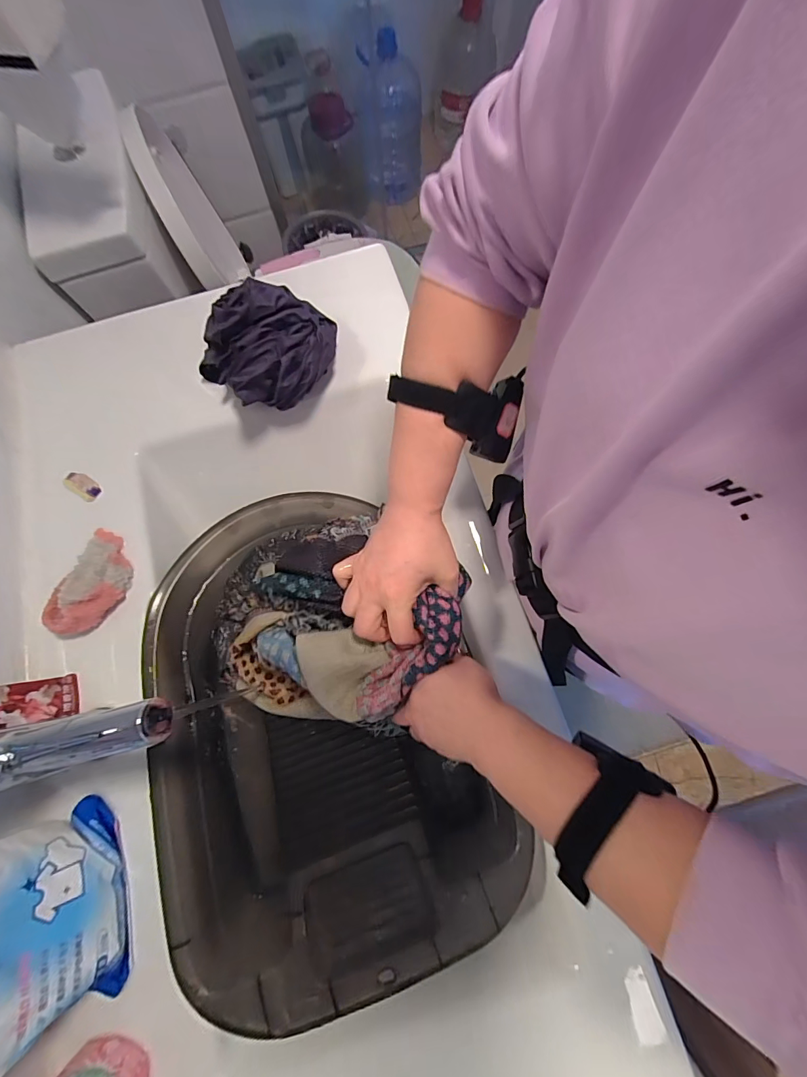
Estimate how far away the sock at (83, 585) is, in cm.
43.6
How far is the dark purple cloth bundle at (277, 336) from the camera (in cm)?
47.5
